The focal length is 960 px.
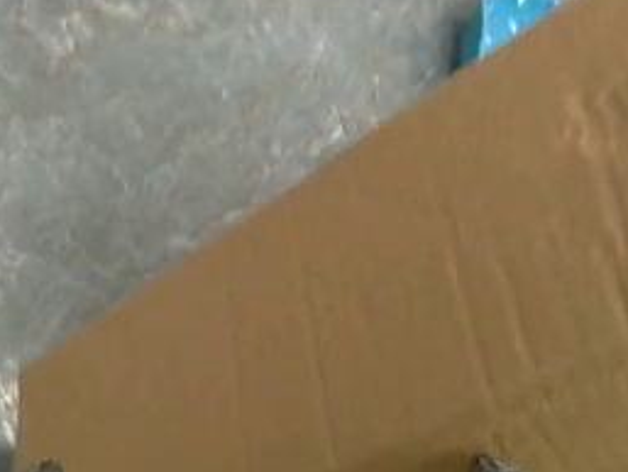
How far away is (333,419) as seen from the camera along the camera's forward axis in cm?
15.7

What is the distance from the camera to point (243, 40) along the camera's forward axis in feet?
1.34

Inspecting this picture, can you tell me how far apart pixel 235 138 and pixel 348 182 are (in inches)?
8.03

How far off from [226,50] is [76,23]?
0.241 feet

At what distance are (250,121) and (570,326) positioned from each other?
265 mm

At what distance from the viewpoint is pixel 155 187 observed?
0.34 metres

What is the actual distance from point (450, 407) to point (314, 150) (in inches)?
10.88

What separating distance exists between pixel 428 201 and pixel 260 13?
276 millimetres

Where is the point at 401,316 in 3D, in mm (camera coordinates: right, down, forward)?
(14, 14, 159)

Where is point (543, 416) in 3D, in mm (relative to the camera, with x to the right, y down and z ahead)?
(33, 26, 139)

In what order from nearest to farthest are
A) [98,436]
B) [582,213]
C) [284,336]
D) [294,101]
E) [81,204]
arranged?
1. [582,213]
2. [284,336]
3. [98,436]
4. [81,204]
5. [294,101]

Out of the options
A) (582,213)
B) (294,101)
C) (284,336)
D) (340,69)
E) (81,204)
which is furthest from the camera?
(340,69)

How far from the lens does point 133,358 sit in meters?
0.20

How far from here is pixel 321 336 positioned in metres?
0.17

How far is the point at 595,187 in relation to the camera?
0.487 feet

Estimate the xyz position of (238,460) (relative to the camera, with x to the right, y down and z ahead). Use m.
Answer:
(-0.013, 0.039, 0.165)

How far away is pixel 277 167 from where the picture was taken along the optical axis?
0.39 m

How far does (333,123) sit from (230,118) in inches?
2.60

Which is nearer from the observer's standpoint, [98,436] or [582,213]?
[582,213]

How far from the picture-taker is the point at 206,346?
0.18 metres

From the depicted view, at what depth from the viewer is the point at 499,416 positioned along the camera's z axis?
14.1 centimetres

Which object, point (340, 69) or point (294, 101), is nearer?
point (294, 101)

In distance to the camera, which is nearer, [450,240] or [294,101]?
[450,240]
